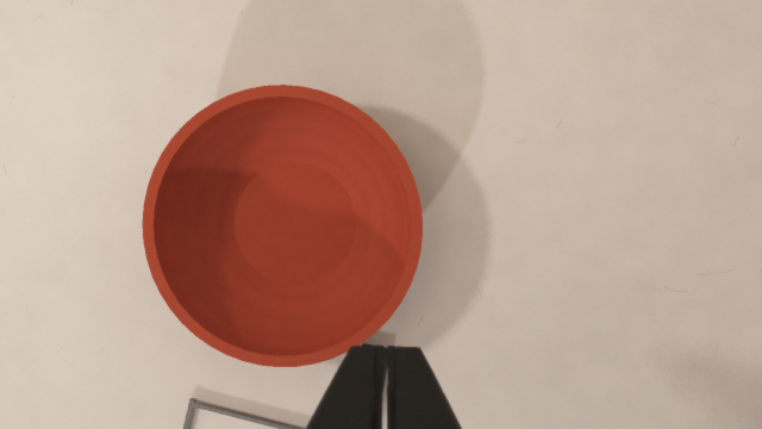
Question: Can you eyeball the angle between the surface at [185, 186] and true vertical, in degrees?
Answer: 40

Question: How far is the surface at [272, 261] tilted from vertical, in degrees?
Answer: 90

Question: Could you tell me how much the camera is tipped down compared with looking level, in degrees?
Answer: 87

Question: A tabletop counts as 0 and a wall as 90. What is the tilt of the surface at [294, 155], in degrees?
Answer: 25

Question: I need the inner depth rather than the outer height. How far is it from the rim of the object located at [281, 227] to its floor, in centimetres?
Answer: 2.6

